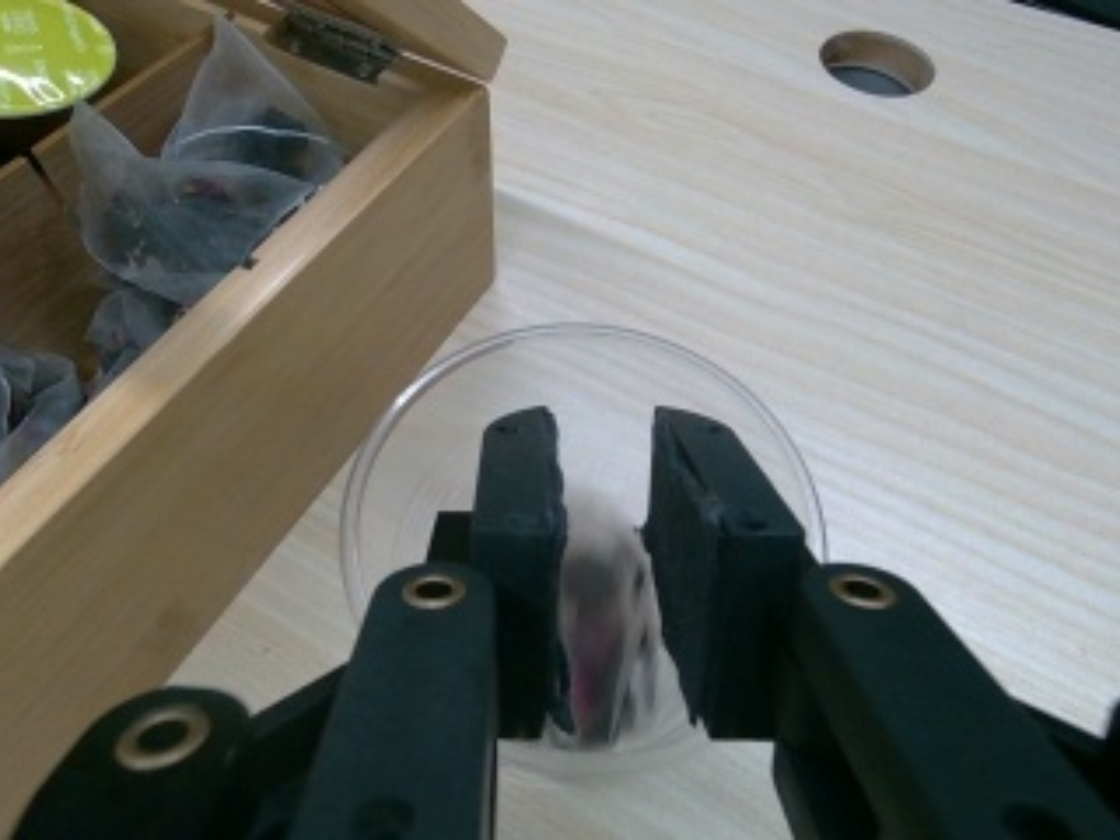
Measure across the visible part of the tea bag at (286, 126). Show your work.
Real size: about 4.0 cm
Endpoints: (192, 87), (341, 150)
Size in the image = sqrt((341 - 192)^2 + (150 - 87)^2) = 162 px
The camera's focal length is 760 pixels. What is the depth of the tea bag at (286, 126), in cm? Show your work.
Distance from the camera = focal length * real size / size in the image = 760 * 4.0 / 162 = 18.8 cm
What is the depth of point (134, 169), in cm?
17.4
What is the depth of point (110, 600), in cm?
15.5
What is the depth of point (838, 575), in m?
0.072
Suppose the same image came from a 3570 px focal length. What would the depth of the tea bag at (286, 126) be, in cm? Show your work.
Distance from the camera = focal length * real size / size in the image = 3570 * 4.0 / 162 = 88.1 cm
